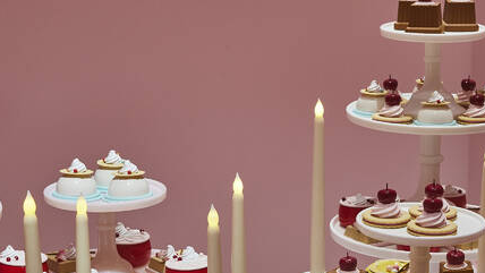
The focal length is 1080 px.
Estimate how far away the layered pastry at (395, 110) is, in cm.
218.4
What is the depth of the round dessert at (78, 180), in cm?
200.6
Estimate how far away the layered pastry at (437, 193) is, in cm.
172.2
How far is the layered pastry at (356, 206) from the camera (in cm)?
221.3
